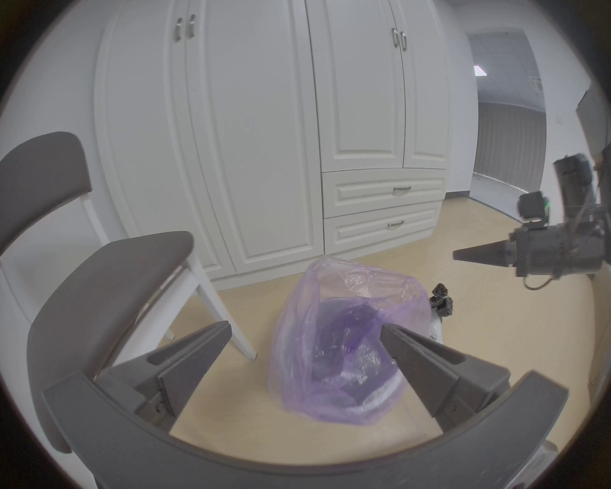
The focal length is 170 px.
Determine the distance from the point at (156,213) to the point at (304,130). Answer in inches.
23.4in.

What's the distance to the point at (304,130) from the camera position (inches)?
18.7in.

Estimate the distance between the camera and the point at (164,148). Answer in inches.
14.8in.

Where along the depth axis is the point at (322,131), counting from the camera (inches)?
19.3in.

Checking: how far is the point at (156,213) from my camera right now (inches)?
18.1in.

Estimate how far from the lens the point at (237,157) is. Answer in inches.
18.3in.

